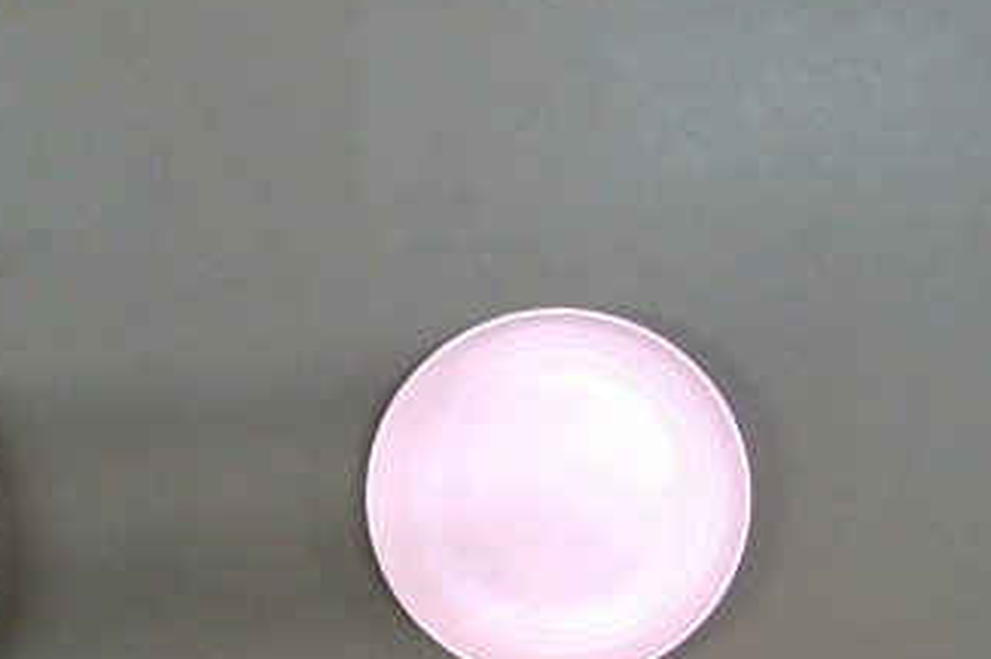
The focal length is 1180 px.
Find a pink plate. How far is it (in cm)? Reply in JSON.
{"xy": [556, 492], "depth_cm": 61.5}
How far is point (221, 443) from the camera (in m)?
0.62
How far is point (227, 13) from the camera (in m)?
0.60
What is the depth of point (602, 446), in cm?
61.2
